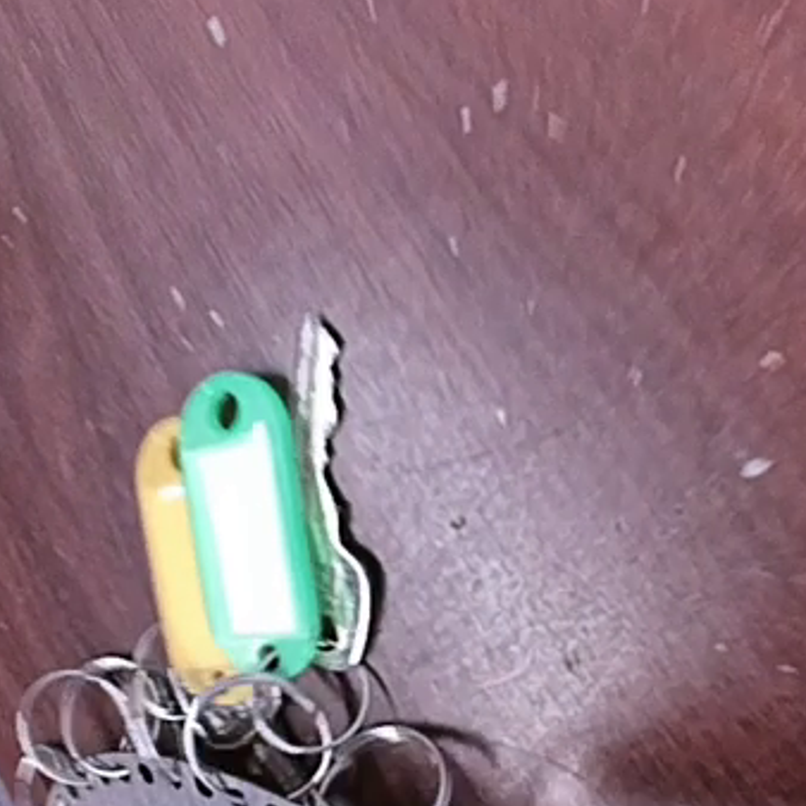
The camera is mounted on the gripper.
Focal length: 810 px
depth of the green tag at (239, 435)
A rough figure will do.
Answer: approximately 12cm
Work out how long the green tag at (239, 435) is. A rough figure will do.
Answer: approximately 5cm
